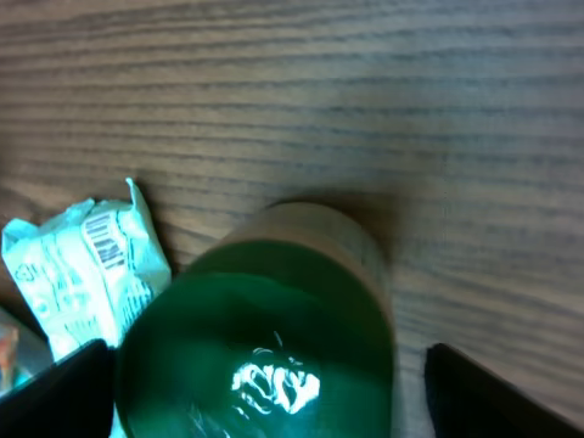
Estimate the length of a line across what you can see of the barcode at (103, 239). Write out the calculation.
True size ~ 2.2 cm
Edges: (96, 217), (112, 267)
Size in pixels = sqrt((112 - 96)**2 + (267 - 217)**2) = 52 px
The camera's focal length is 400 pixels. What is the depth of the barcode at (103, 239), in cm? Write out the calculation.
Depth = focal length * true size / size in pixels = 400 * 2.2 / 52 = 16.9 cm
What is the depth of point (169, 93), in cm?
16.5
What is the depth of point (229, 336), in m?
0.08
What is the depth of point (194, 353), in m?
0.08
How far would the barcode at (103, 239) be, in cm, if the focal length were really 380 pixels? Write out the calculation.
Depth = focal length * true size / size in pixels = 380 * 2.2 / 52 = 16.1 cm
